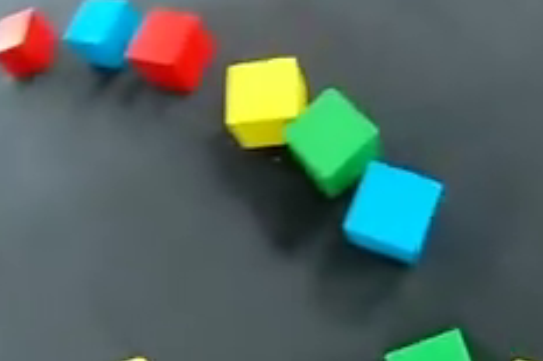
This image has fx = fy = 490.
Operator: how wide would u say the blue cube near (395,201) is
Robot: Close to 31 mm.
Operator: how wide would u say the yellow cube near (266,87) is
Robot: Close to 35 mm.
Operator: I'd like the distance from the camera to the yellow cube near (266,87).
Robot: Around 212 mm.
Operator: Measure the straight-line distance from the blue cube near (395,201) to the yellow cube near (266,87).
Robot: Straight line: 76 mm.
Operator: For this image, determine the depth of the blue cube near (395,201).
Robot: It's about 191 mm away.
